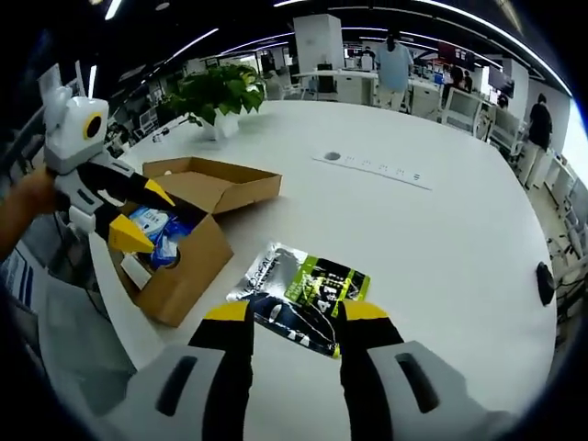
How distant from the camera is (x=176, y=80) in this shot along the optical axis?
157.75 inches

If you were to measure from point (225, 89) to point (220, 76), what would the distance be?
52 millimetres

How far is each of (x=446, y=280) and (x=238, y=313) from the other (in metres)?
0.279

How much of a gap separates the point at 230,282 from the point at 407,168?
44.0cm

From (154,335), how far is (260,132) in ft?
2.148

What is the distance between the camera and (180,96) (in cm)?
48.8

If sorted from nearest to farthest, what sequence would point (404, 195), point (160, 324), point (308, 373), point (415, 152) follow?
point (308, 373) < point (160, 324) < point (404, 195) < point (415, 152)

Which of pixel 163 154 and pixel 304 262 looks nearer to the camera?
pixel 304 262

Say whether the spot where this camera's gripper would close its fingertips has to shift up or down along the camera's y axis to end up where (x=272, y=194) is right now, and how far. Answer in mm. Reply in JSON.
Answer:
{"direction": "up", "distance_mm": 95}

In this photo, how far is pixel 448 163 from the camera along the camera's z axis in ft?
1.318

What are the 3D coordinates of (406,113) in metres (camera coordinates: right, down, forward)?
(1.614, -1.502, 2.170)

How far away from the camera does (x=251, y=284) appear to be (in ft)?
0.807

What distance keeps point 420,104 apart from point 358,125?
233.5cm

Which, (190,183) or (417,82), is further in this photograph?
(417,82)

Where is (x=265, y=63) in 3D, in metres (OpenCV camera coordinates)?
(-0.884, -4.669, 4.488)

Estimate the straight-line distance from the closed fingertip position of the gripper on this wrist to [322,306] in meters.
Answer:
0.105

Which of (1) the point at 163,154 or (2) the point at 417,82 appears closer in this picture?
(1) the point at 163,154

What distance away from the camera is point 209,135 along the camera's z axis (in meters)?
0.655

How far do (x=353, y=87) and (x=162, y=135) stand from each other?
2672 millimetres

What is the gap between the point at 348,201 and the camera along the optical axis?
0.340m

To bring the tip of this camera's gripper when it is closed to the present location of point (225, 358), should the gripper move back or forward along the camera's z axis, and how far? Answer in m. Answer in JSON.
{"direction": "back", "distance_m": 0.076}

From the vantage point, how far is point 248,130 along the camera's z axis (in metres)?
0.678

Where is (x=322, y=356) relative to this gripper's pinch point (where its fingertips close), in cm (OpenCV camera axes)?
(2.0, 10.1, 4.7)

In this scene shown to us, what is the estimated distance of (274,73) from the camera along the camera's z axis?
14.336ft

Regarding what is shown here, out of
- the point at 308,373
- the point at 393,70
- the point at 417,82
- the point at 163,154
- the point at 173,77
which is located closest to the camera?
the point at 308,373

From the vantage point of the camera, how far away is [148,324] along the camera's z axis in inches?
8.01

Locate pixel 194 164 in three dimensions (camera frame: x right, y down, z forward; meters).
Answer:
(-0.267, -0.139, 0.452)
